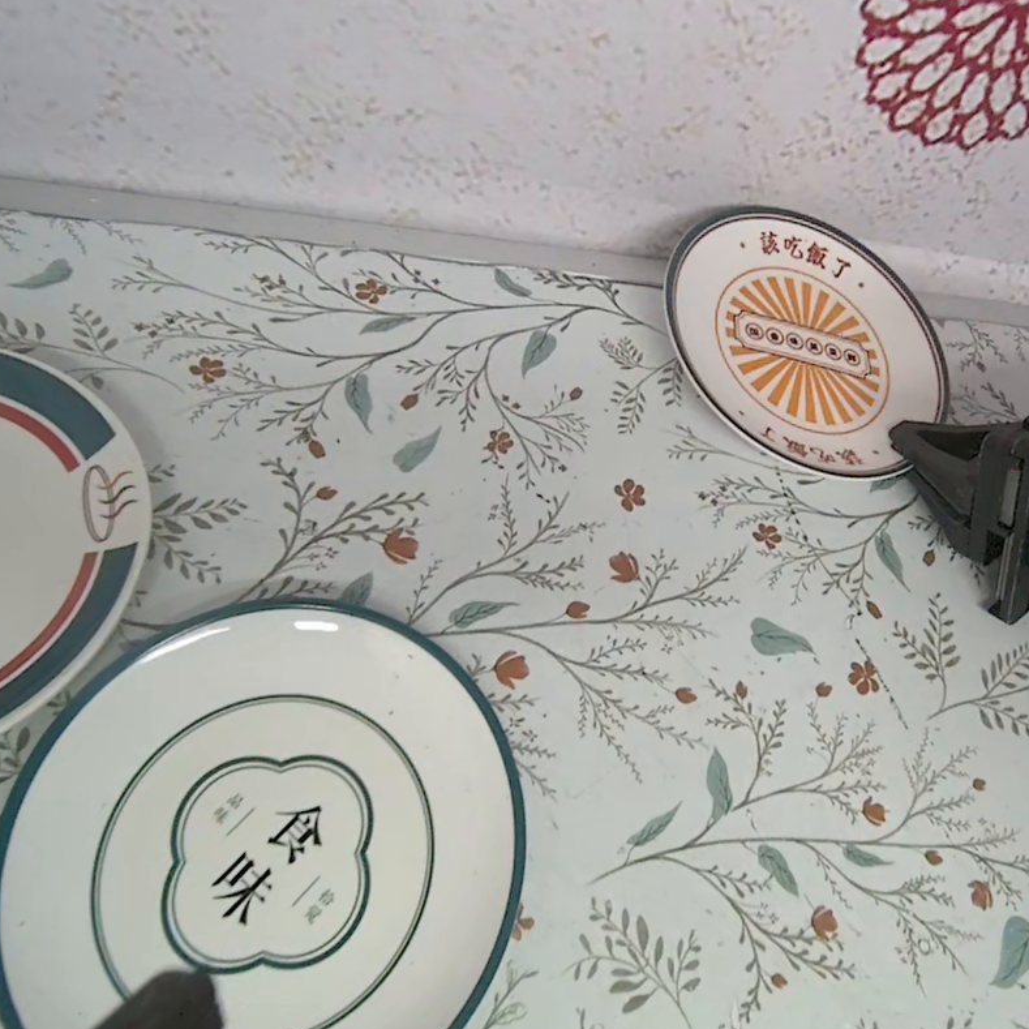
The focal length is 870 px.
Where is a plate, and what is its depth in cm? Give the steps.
Position in the image: (268, 800)
Edge pixels: (32, 758), (490, 978)
Apparent size = √((490 - 32)² + (978 - 758)²) = 508 px
Real size ≈ 17.9 cm
Distance from the camera = focal length · real size / apparent size = 870 · 17.9 / 508 = 30.7 cm
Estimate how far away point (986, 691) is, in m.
0.437
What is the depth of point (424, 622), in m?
0.387
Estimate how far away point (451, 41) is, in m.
0.443
